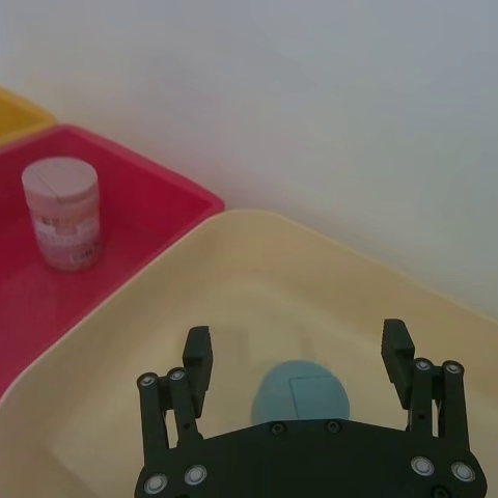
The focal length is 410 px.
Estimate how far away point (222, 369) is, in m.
0.30
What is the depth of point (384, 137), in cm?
33.0
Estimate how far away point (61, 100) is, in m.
0.46
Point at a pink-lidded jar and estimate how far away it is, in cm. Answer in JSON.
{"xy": [60, 186], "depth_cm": 28.7}
